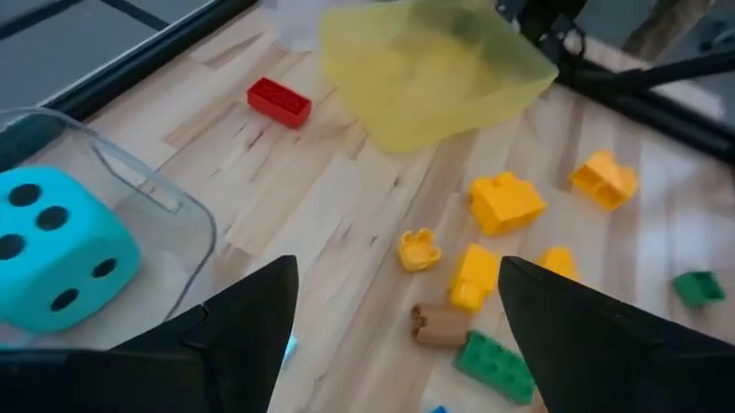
**How much farther forward along the tool axis is the die seen at (70, 252) than the fingertips? Use a full sentence.**
Looking down the gripper's axis, the fingertips are behind the die seen at (70, 252) by 10.2 cm.

**How far left or right should I steer the arm to line up with the die seen at (70, 252)? Use a full sentence.**
The lateral shift required before the jaws line up with the die seen at (70, 252) is 19.1 cm to the left.

